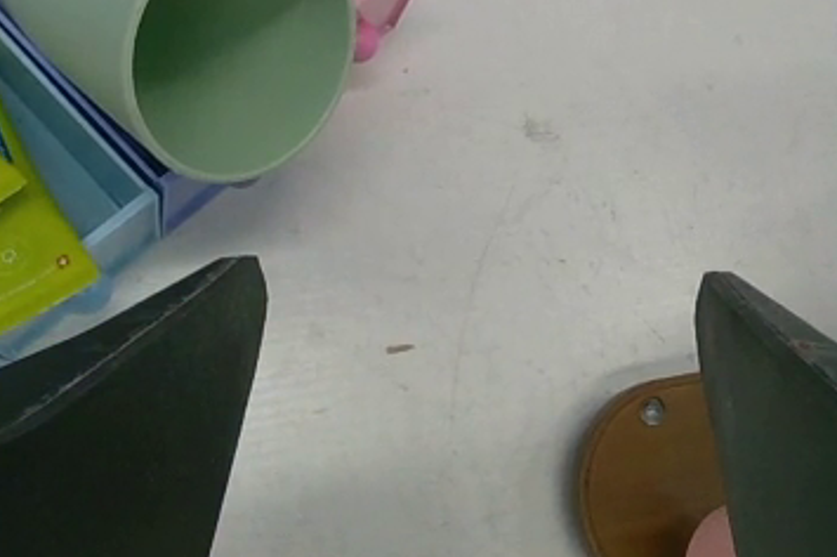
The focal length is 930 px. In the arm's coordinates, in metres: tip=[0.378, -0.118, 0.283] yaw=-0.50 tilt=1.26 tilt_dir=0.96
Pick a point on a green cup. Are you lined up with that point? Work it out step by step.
Green cup: at (199, 22)
Spot straight below the gripper: (284, 429)
Error right in the picture ≈ -0.054 m
Error up in the picture ≈ 0.136 m
Picture right, in the arm's axes = (cos(yaw), sin(yaw)) = (cos(-0.50), sin(-0.50)) = (0.878, -0.479)
Picture up, in the arm's axes = (-sin(yaw), cos(yaw)) = (0.479, 0.878)
Move = error right × picture right + error up × picture up = -0.054 × (0.878, -0.479) + 0.136 × (0.479, 0.878) = (0.018, 0.145) m
Goal = tip + move = (0.378, -0.118) + (0.018, 0.145) = (0.396, 0.027) m
Distance to move = √(0.018² + 0.145²) = 0.146 m
Lined up (within 0.02 m)? 0.146 ≥ 0.02, so no
